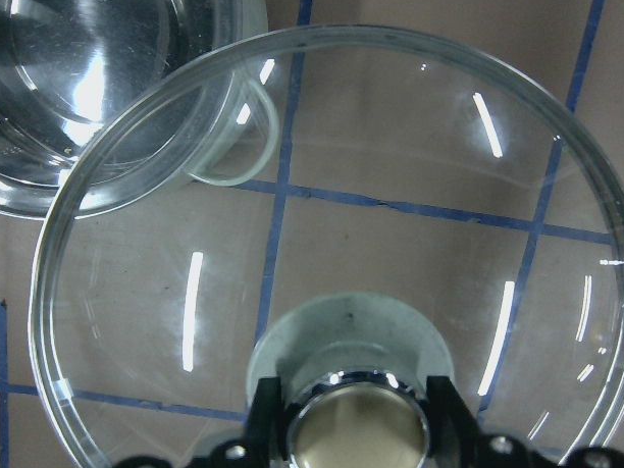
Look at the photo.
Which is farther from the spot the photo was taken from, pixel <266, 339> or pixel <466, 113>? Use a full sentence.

Of the pair pixel <266, 339> and pixel <466, 113>, the one farther out is pixel <466, 113>.

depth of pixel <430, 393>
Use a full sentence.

Pixel <430, 393> appears at a camera distance of 14.5 centimetres.

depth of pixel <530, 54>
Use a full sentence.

The depth of pixel <530, 54> is 39.3 centimetres.

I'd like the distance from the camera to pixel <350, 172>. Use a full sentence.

From the look of it, pixel <350, 172> is 41.8 centimetres from the camera.

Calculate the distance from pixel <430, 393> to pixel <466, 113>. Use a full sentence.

In the real scene, pixel <430, 393> and pixel <466, 113> are separated by 31.3 centimetres, point to point.

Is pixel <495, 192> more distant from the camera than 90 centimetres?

No

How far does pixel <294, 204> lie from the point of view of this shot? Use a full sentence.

The depth of pixel <294, 204> is 42.6 centimetres.

